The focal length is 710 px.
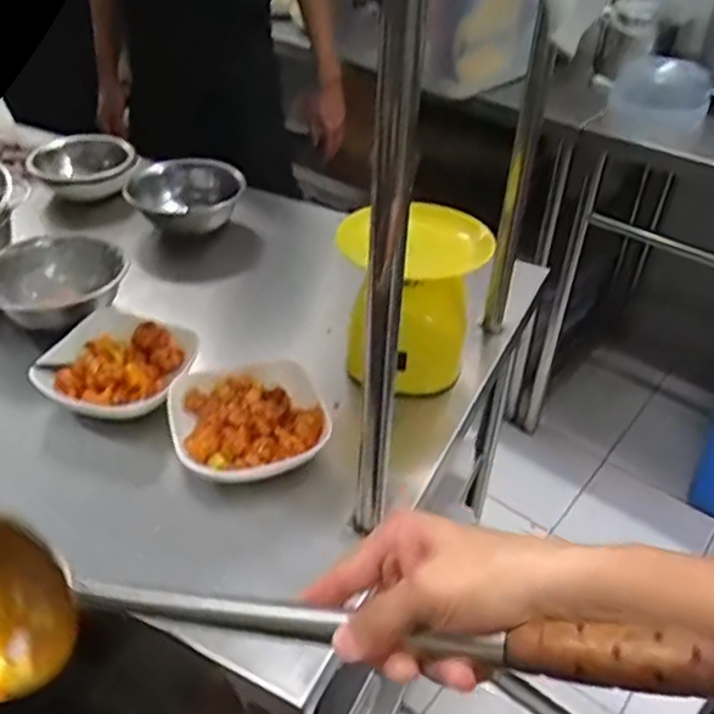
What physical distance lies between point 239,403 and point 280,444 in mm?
63

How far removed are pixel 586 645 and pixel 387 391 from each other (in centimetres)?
25.1

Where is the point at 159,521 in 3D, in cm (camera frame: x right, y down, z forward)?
(-18.0, 15.0, 64.5)

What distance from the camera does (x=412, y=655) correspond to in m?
0.369

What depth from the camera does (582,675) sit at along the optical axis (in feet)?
1.090

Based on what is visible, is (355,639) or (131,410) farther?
(131,410)

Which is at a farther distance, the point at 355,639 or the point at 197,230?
the point at 197,230

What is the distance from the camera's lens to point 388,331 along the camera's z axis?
0.499 meters

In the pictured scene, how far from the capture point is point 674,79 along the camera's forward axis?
1.196 meters

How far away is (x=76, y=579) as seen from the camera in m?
0.466

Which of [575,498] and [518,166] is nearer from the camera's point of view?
[518,166]

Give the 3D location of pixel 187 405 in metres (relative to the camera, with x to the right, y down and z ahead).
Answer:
(-0.170, 0.049, 0.709)

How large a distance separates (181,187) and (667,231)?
94.7cm

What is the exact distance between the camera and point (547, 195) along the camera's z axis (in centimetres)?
148.1

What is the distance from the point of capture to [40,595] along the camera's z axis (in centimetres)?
51.2

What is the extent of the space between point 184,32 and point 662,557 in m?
1.359

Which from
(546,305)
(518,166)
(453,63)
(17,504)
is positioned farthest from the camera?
(546,305)

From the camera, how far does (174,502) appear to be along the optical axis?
2.157 feet

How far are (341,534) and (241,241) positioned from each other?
54.8cm

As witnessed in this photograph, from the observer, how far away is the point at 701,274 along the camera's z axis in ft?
4.939

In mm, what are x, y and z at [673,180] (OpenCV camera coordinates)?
(556, -310, 1237)

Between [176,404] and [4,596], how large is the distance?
234 mm

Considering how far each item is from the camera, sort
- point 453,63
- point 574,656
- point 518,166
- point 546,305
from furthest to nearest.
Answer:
point 546,305 > point 453,63 > point 518,166 > point 574,656
